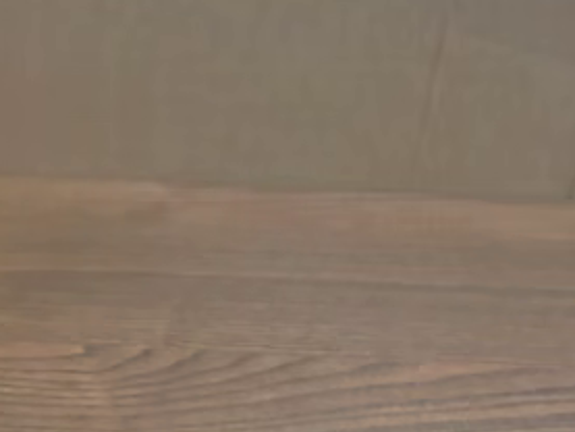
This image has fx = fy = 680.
[INFO] pixel column 106, row 69 depth from viewpoint: 57.6 cm.
[INFO] lens-to-pixel column 21, row 327 distance: 39.7 cm.
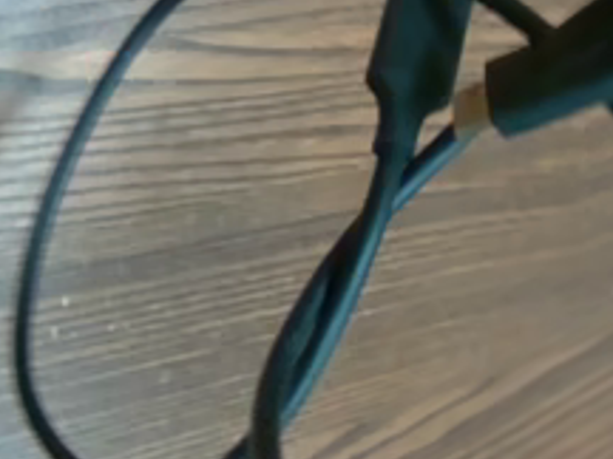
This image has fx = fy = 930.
[INFO] pixel column 1, row 83 depth from viewpoint: 29.5 cm.
[INFO] lens-to-pixel column 551, row 279 distance: 44.0 cm.
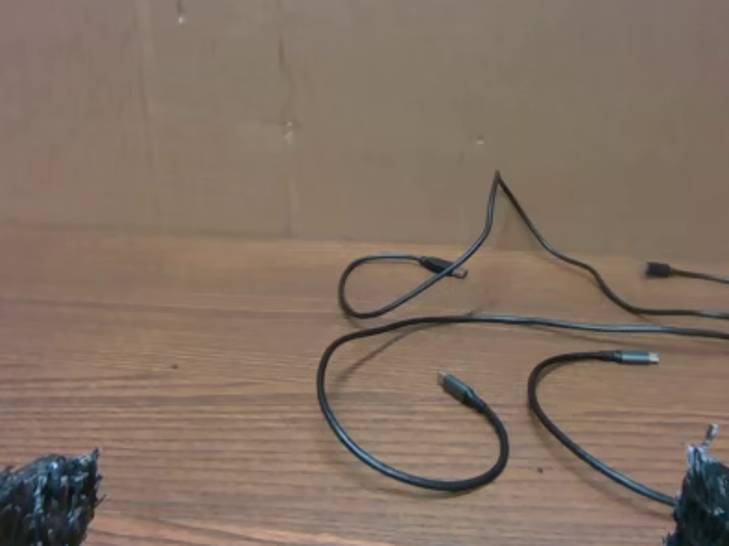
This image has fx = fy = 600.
[INFO] pixel column 646, row 515 depth from viewpoint: 30.9 cm.
[INFO] lens-to-pixel column 617, row 534 distance: 30.0 cm.
